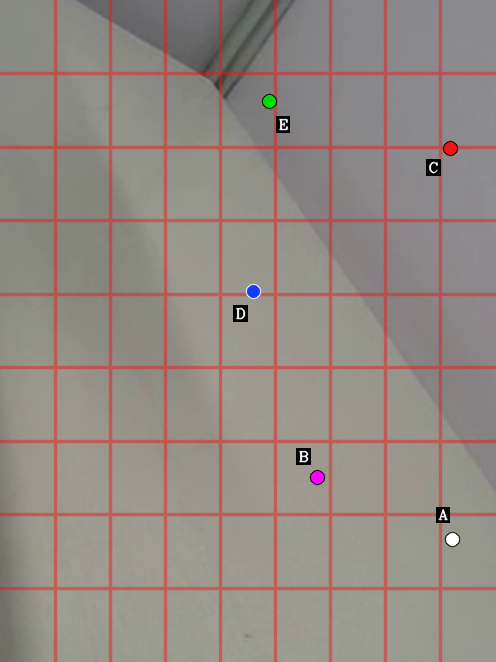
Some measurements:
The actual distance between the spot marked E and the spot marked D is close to 38 centimeters.
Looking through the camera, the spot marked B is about 36 centimeters away.
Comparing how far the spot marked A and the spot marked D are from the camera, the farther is the spot marked D.
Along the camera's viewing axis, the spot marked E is 80 centimeters out.
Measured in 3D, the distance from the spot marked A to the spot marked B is 9 centimeters.
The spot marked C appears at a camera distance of 61 centimeters.
